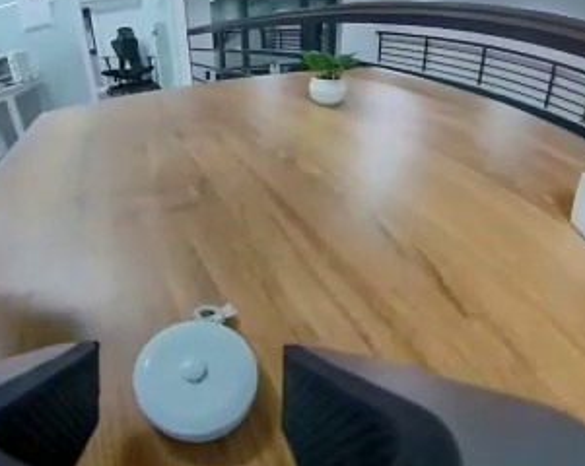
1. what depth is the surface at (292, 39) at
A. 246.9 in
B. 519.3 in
A. 246.9 in
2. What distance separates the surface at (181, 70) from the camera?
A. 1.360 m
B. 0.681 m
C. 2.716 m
C. 2.716 m
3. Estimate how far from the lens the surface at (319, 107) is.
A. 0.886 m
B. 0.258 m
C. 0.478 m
C. 0.478 m
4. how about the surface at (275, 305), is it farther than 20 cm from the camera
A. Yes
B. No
B. No
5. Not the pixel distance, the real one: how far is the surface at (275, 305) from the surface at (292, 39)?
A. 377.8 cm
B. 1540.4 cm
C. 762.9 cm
C. 762.9 cm
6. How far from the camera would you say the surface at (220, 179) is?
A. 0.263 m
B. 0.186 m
A. 0.263 m
